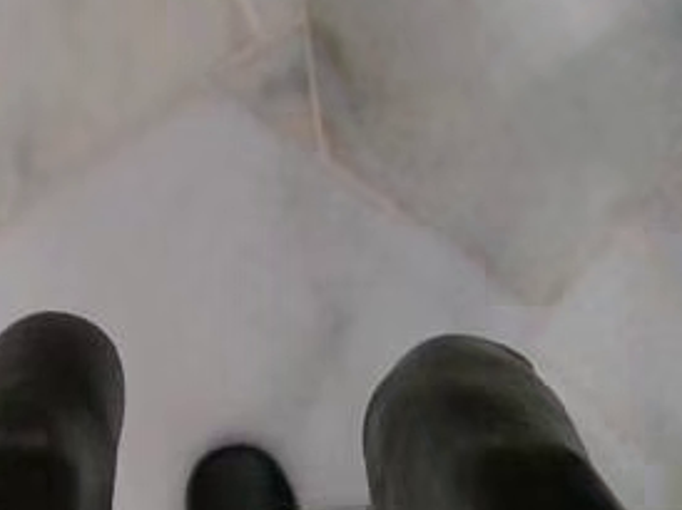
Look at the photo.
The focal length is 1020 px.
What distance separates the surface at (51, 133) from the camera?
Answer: 627 mm.
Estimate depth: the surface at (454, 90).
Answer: 669 mm.
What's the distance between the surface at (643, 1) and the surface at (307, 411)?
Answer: 336 mm.
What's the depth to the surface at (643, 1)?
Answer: 695 mm.
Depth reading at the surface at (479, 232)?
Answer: 659 mm.
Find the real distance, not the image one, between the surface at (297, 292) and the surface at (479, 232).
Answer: 120 mm.
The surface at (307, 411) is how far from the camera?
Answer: 629 mm.
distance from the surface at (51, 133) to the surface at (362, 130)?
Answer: 195 mm.
